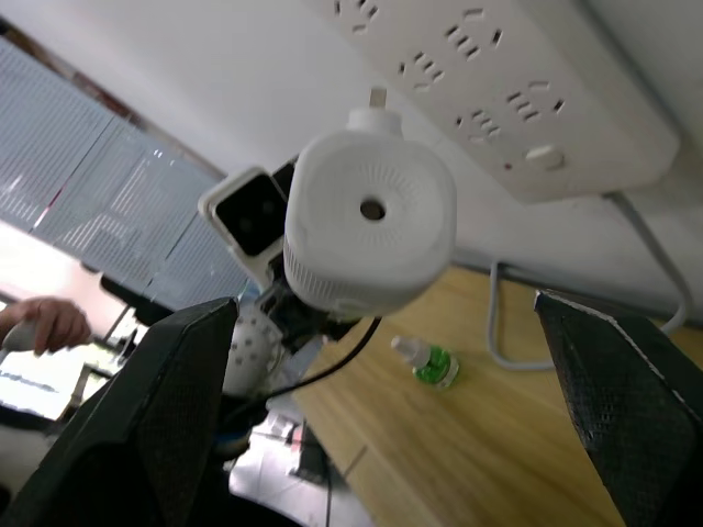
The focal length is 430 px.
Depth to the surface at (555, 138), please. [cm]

20.8

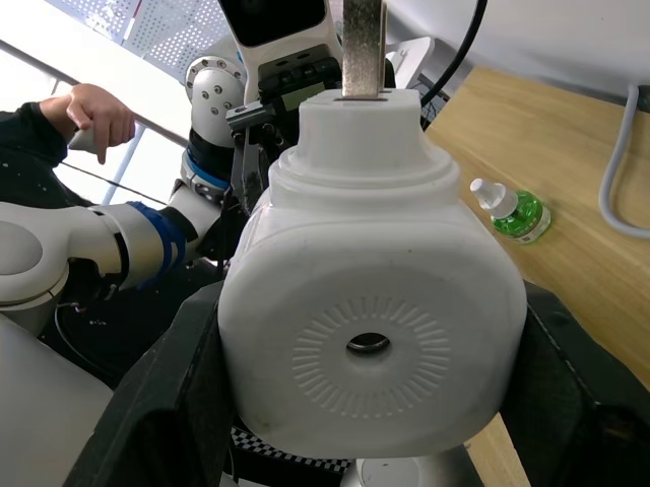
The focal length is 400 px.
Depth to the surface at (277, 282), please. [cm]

6.6

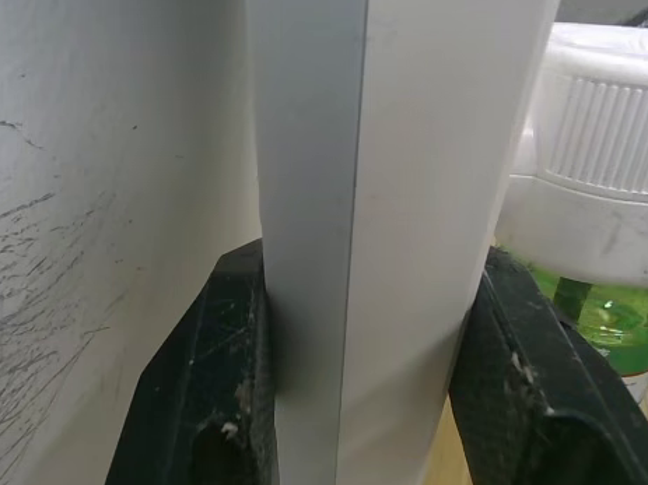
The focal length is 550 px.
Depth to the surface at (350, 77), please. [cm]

5.5

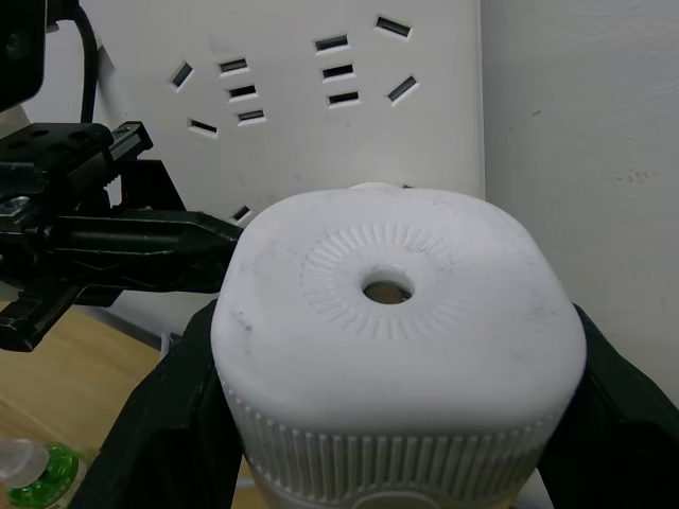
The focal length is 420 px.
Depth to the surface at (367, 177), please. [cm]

11.2

